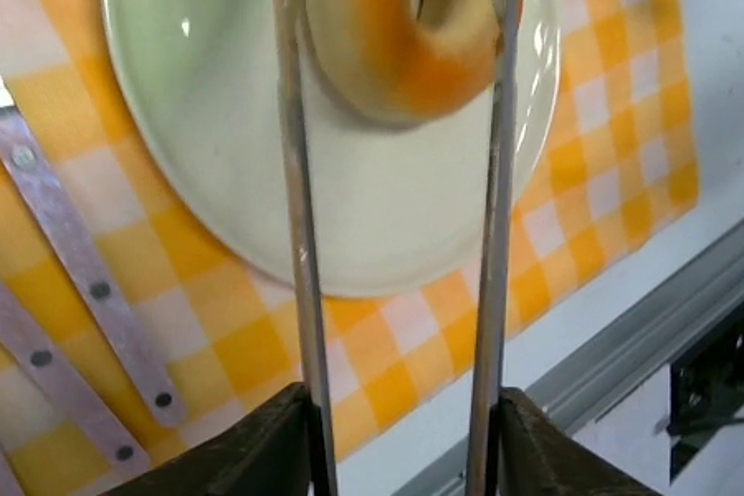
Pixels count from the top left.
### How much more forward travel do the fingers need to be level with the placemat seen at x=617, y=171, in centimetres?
23.3 centimetres

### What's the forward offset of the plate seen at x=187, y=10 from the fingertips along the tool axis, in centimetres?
13.5 centimetres

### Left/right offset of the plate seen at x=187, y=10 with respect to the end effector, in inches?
left by 3.0 inches

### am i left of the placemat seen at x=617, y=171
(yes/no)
yes

